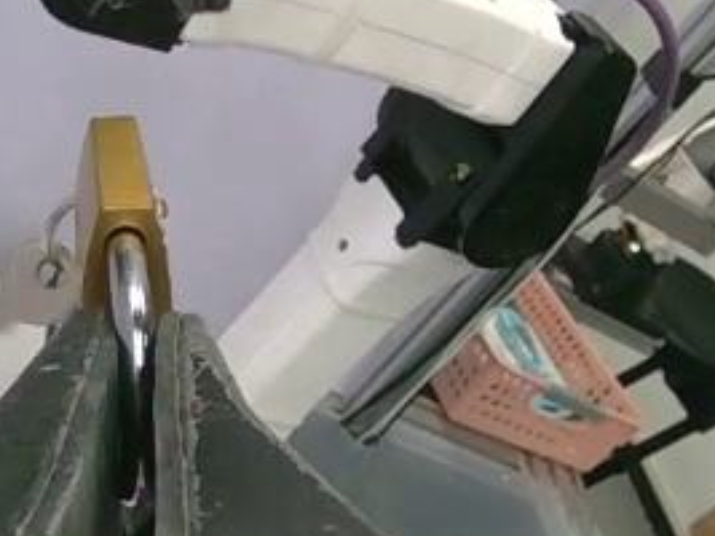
(1) How much distance separates the camera from the spot at pixel [215, 129] (centimeters)? Reply in plain English.
Solution: Roughly 88.1 cm from the viewpoint.
(2) The spot at pixel [486, 229] — depth (centimeters)? Reply in plain English.
Solution: Around 53.6 cm.
(3) The spot at pixel [657, 298] and the spot at pixel [311, 146]: which one is nearer to the camera? Reply in plain English.
Solution: The closer one is the spot at pixel [311, 146].
(4) The spot at pixel [167, 389] is it farther from camera than the spot at pixel [352, 416]? Return a boolean.
Solution: False
(5) Checking: how far is the spot at pixel [660, 341] from my camera right now (centimeters)? Reply in plain English.
Solution: 178.1 cm, roughly.
(6) What is the direct line distance between the spot at pixel [167, 389] and the spot at pixel [657, 298] (centimeters)? Reply in plain English.
Solution: 177.0 cm
